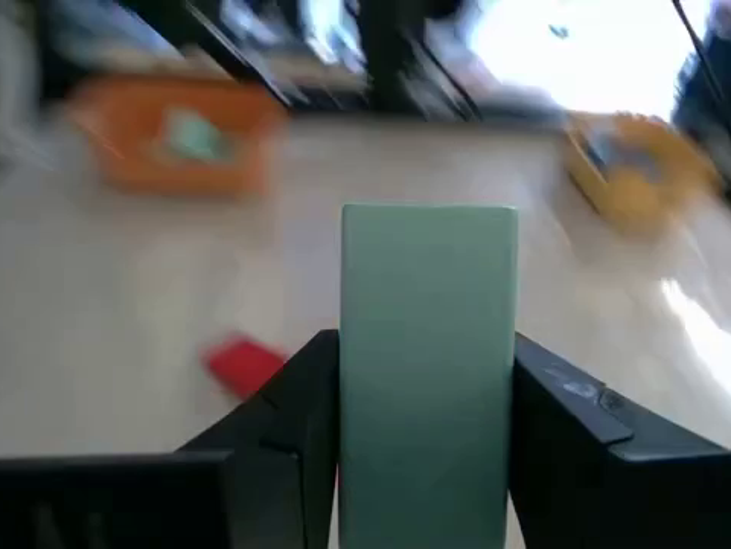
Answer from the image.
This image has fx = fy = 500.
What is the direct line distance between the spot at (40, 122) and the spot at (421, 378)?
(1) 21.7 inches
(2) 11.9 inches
1
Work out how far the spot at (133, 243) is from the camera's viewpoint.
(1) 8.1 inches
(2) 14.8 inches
2
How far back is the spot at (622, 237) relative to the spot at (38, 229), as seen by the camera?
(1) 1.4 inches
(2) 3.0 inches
2
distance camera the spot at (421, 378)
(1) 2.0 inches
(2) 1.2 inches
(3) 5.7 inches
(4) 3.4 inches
4
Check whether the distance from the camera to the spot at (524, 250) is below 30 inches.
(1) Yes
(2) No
1
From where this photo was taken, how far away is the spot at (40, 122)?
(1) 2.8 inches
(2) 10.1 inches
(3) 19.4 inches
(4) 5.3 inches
3
